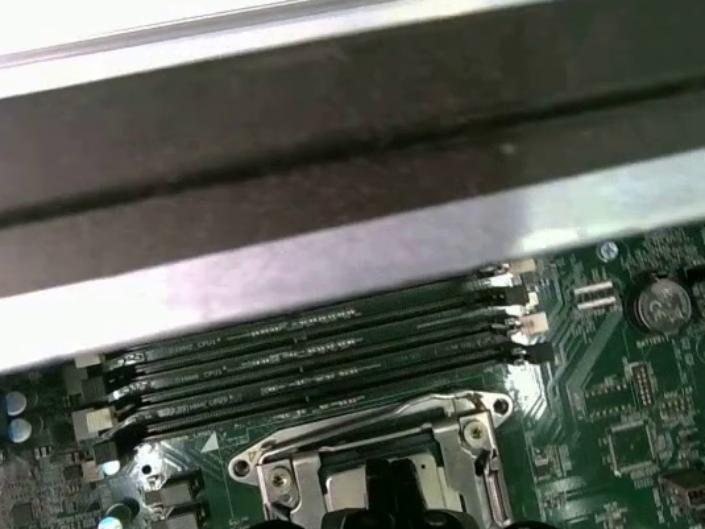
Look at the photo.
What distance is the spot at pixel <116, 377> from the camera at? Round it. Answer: 7 inches
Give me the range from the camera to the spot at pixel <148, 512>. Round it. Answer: 7 inches
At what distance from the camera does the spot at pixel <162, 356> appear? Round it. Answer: 7 inches
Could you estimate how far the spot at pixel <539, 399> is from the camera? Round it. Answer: 7 inches
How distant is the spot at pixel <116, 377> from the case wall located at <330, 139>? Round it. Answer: 6 inches
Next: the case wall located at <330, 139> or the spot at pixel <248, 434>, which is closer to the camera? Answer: the case wall located at <330, 139>
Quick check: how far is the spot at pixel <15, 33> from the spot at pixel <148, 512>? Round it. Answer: 7 inches
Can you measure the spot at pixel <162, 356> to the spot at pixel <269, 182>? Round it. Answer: 6 inches
